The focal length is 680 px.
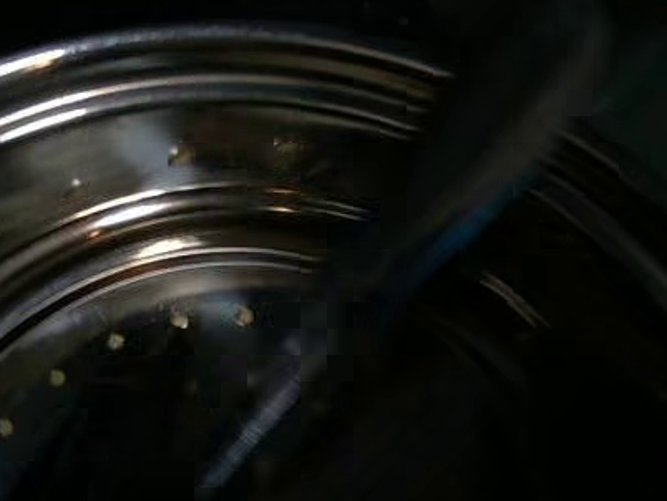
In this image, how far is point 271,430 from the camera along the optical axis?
95 mm

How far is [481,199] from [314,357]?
0.03 meters

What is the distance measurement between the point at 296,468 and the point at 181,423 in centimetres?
2.3

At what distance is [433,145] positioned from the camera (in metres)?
0.08

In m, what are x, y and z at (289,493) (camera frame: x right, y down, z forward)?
(-0.007, 0.036, 0.100)

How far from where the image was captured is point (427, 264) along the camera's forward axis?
82mm

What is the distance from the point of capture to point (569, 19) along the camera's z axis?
70 mm

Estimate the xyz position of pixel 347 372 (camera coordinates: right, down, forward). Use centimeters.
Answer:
(0.2, 1.7, 9.4)

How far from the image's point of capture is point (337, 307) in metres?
0.09

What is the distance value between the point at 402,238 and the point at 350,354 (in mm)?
19

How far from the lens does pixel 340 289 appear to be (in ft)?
0.29

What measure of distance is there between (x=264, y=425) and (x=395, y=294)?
2.8 cm

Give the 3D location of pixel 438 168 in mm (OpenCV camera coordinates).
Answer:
(12, -9, 79)

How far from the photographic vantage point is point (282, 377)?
94 mm

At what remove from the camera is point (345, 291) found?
8.8 cm

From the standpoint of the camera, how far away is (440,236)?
0.08 meters
